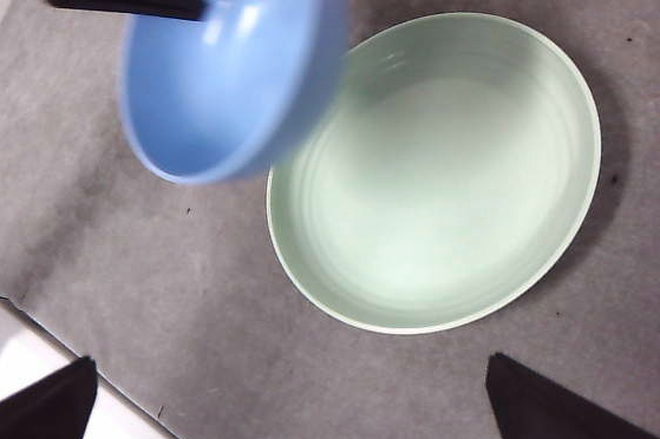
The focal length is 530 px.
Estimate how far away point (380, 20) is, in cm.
38.6
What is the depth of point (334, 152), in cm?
36.3
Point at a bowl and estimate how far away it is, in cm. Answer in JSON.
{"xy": [223, 92], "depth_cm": 33.4}
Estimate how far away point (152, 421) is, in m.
0.400
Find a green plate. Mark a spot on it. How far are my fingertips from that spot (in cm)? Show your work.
Where the fingertips would meet: at (296, 371), depth ~ 12.3 cm
Green plate: at (440, 187), depth ~ 32.4 cm
Ahead = object depth - fingertip depth = 32.4 - 12.3 = 20.1 cm
Right of the fingertips ~ 9.0 cm
Down from the fingertips ~ -6.4 cm
Straight-line distance = sqrt(ahead**2 + right**2 + down**2) = sqrt(20.1**2 + 9.0**2 + (-6.4)**2) = 22.9 cm
